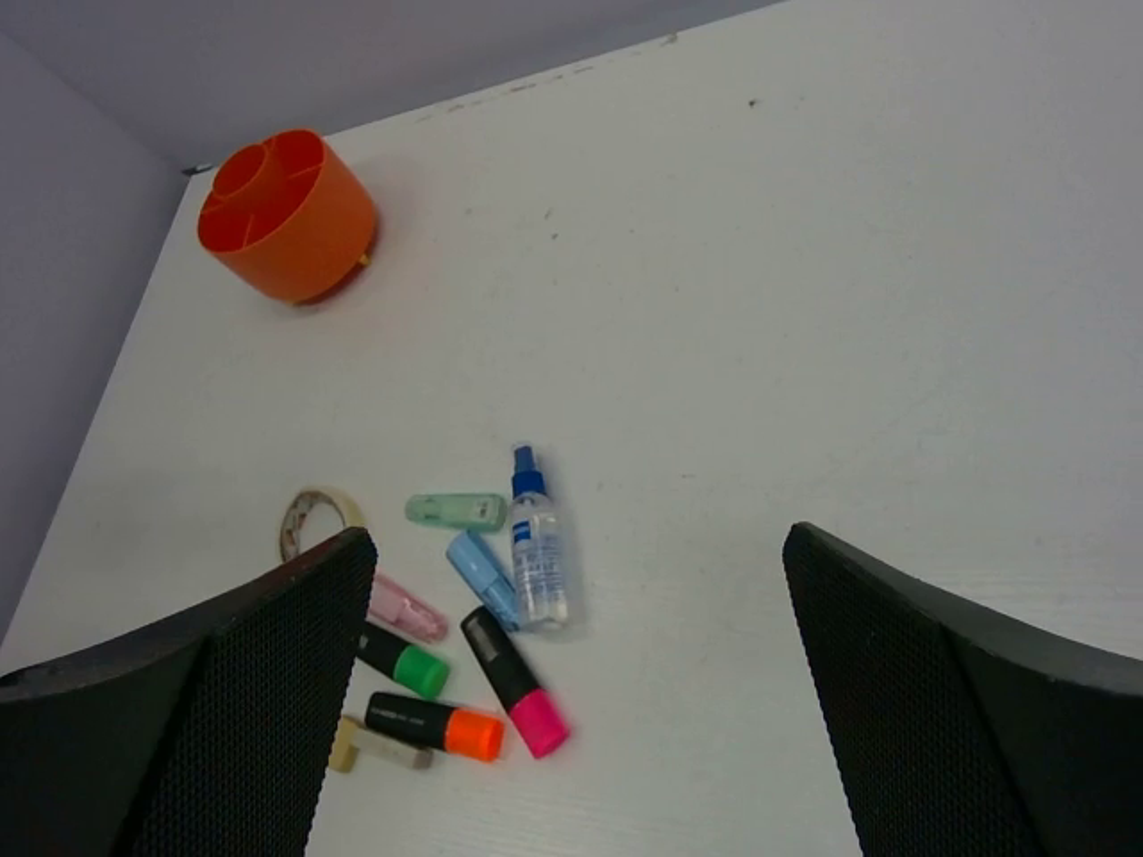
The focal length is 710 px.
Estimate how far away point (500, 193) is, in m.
0.640
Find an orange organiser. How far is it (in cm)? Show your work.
Location: (288, 218)
Endpoints: (232, 270), (346, 166)
Apparent size = √((346 - 232)² + (270 - 166)²) = 154 px
Actual size ≈ 13.8 cm
Distance = focal length × actual size / apparent size = 710 × 13.8 / 154 = 63.6 cm
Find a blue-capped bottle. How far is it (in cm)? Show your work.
Location: (538, 557)
Endpoints: (525, 444), (545, 629)
Apparent size = √((545 - 525)² + (629 - 444)²) = 186 px
Actual size ≈ 12.8 cm
Distance = focal length × actual size / apparent size = 710 × 12.8 / 186 = 48.9 cm
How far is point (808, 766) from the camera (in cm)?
36.7
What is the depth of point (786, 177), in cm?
51.6
